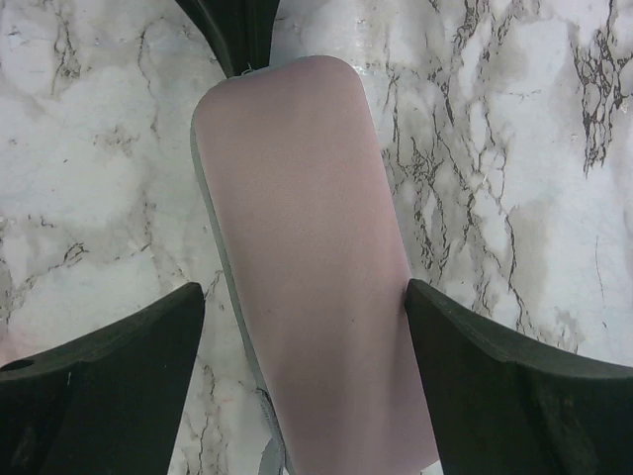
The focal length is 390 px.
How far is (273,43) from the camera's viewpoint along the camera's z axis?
0.622 feet

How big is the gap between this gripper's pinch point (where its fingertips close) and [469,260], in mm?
97

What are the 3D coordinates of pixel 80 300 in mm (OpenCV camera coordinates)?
(-121, 31, 196)

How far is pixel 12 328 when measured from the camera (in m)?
0.196

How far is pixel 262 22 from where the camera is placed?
14.5 centimetres

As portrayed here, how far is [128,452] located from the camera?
92 mm

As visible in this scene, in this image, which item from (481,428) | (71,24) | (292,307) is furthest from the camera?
(71,24)

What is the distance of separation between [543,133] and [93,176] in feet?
0.746

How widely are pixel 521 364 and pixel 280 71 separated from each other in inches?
4.97

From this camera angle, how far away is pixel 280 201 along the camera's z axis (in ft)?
0.469

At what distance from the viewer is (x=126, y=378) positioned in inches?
3.59

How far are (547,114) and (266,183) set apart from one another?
0.151 m

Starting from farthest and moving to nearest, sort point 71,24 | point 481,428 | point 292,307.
1. point 71,24
2. point 292,307
3. point 481,428

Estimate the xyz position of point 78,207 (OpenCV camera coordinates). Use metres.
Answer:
(-0.120, -0.016, 0.193)

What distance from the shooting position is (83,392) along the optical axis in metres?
0.075

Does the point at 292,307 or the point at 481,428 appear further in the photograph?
the point at 292,307

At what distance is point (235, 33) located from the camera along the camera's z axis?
0.144 metres

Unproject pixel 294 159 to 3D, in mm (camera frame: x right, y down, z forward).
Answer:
(-9, -29, 143)

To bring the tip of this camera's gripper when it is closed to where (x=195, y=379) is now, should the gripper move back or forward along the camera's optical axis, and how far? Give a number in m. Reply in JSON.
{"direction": "forward", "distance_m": 0.050}

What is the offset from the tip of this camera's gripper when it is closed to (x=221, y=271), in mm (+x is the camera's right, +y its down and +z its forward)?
(-43, -3, 47)

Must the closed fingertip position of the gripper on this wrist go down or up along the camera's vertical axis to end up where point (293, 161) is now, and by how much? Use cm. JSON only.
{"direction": "up", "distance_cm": 4.8}

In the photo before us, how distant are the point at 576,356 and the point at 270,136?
0.374ft

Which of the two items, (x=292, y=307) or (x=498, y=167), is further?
(x=498, y=167)

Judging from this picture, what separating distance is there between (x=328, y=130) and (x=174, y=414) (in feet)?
0.359

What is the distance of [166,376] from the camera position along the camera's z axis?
0.114m

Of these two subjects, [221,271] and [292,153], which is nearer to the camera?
[292,153]

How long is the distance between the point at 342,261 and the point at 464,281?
8.8 cm
